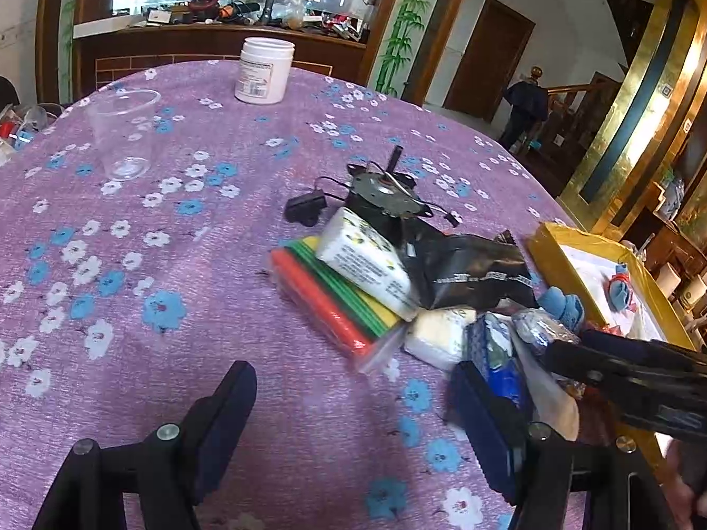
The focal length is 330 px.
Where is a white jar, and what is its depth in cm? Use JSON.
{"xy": [265, 58], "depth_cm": 40.2}
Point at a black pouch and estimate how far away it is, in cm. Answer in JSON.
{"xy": [453, 270], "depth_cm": 19.4}
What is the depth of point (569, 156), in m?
2.607
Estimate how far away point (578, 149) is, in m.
2.548
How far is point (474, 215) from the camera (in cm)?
37.0
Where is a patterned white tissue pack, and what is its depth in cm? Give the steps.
Location: (353, 248)
Edge pixels: (325, 228), (412, 290)
Size in the image = sqrt((412 - 325)^2 + (290 - 228)^2) = 107 px
Real size ≈ 6.3 cm
Depth = focal length * real size / size in the image = 330 * 6.3 / 107 = 19.4 cm
